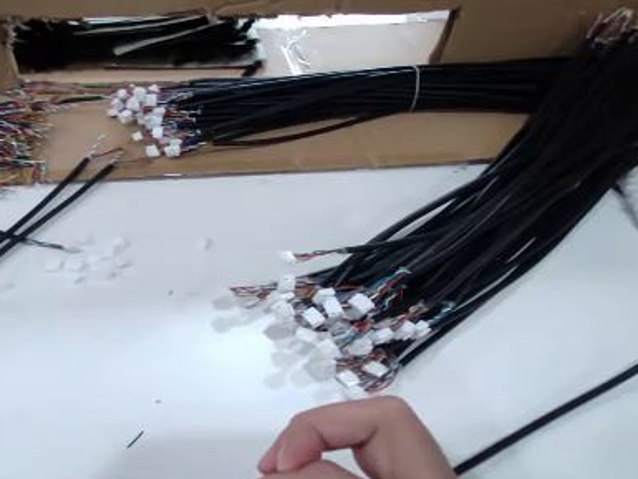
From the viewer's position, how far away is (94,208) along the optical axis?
0.357m

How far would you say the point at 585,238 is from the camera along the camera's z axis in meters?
0.400

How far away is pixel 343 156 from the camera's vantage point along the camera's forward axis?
1.467 feet

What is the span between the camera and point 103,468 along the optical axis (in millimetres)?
212

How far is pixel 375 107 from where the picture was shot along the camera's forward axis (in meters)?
0.488

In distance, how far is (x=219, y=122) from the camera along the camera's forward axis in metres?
0.430

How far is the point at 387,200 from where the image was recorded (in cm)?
41.1

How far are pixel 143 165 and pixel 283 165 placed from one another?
0.111m

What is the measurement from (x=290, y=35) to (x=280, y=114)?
0.266 m

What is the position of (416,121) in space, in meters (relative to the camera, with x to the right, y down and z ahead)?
(0.082, -0.136, 0.499)

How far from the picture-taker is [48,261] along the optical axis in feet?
1.011

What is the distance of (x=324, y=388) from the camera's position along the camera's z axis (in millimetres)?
265

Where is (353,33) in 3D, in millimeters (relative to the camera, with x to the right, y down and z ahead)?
(36, -329, 686)

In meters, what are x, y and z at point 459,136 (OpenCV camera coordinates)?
(0.116, -0.115, 0.492)
